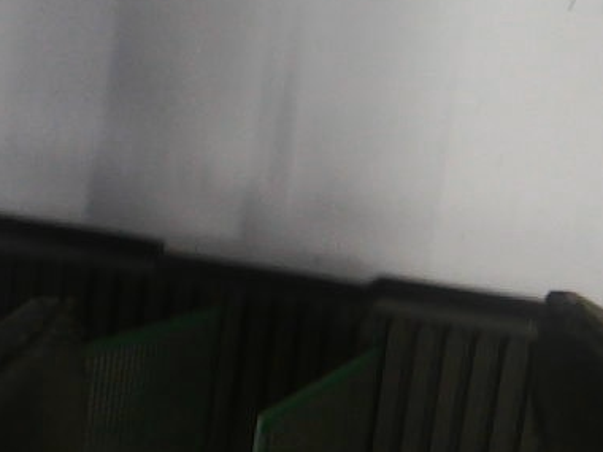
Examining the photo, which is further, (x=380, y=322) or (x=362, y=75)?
(x=362, y=75)

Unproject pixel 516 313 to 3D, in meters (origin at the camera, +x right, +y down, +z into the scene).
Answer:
(0.078, 0.031, 0.285)

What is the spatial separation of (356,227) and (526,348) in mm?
76

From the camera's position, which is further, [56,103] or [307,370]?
[56,103]

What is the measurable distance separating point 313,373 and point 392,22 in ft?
0.437

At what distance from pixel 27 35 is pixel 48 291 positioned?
0.356ft

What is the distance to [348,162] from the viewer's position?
0.298m

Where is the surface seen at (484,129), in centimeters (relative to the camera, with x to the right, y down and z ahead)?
(6.8, -3.6, 28.9)

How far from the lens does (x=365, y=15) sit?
29.4cm

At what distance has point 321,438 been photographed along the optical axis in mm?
237

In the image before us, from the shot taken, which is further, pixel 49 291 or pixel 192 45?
pixel 192 45

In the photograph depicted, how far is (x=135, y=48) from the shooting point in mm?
308

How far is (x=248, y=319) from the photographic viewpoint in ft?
0.898

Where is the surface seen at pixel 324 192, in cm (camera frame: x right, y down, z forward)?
(0.9, -1.3, 30.0)

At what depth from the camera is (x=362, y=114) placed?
11.65 inches

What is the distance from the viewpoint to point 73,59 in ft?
1.022

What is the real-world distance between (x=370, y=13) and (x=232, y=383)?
14.6cm

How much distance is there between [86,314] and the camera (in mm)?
278

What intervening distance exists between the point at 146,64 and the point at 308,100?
0.067 m

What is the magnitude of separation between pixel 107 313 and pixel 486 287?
0.138m

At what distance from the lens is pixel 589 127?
0.930 ft
